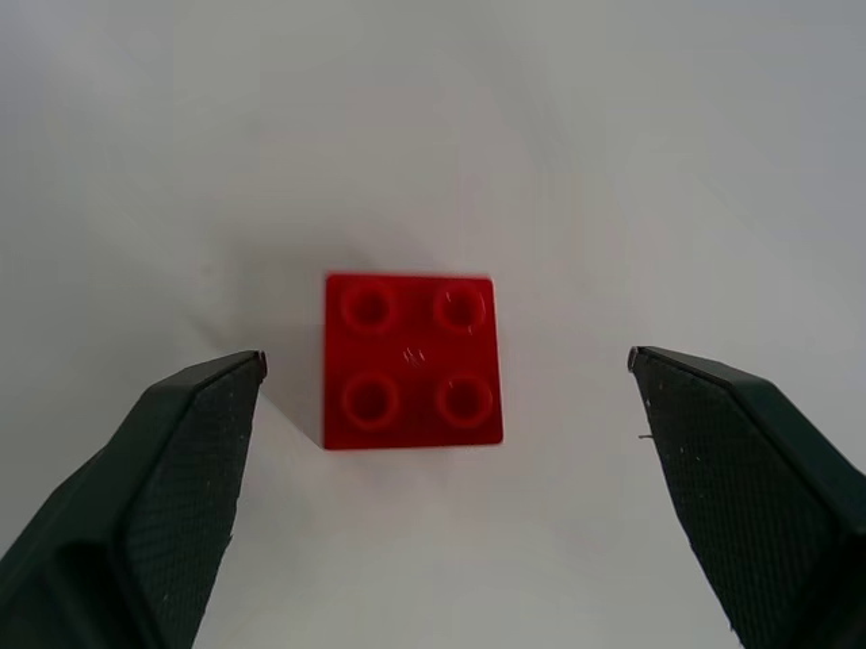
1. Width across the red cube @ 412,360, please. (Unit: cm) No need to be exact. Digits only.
3
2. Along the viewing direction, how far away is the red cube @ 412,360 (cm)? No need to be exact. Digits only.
10
